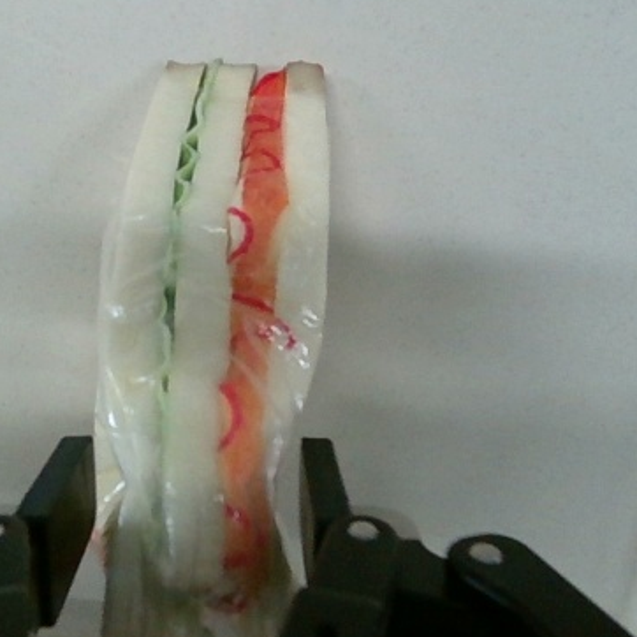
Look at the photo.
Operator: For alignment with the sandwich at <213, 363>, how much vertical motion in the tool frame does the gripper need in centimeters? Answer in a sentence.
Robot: Aligning the fingers with the sandwich at <213, 363>, as seen in the wrist camera, takes a vertical move of 3.1 centimetres up.
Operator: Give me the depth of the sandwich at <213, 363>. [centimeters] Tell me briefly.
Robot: The sandwich at <213, 363> is at a depth of 14.6 centimetres.
